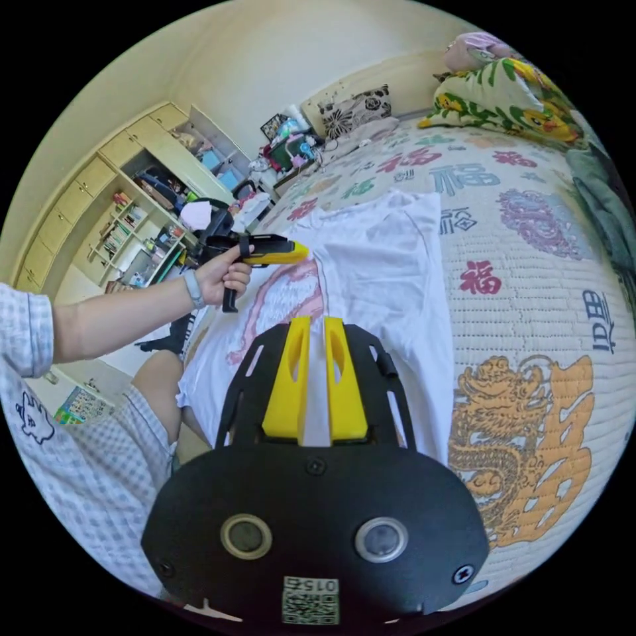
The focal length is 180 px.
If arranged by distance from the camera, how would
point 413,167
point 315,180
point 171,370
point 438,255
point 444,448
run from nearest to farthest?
point 444,448, point 438,255, point 413,167, point 171,370, point 315,180

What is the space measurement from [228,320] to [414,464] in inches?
18.91

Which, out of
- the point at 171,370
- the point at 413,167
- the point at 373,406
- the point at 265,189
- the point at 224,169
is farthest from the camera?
the point at 224,169

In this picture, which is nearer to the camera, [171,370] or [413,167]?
[413,167]

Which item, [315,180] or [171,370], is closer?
[171,370]

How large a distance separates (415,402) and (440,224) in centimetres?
23.5

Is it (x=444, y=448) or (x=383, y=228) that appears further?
(x=383, y=228)

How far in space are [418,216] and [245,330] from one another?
0.37m

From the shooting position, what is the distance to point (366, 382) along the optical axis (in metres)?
0.07

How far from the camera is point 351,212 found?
36.1 centimetres

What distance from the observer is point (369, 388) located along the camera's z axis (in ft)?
0.24

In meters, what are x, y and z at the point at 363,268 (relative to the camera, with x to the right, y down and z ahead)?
(0.064, -0.076, 0.253)

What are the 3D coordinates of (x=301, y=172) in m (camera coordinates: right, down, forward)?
(-0.145, -1.241, 1.247)

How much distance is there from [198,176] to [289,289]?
263.5 centimetres

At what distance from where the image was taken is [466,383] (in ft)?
0.39

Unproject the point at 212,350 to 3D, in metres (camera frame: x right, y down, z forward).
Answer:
(-0.267, 0.070, 0.419)

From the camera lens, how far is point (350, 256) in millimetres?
283

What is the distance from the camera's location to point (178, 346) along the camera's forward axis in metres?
0.57

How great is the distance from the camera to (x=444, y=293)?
165 mm

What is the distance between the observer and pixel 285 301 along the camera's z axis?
1.074 feet

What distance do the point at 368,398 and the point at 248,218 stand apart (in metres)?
1.54

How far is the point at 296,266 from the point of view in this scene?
0.37 m

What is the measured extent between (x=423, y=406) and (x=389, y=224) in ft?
0.88
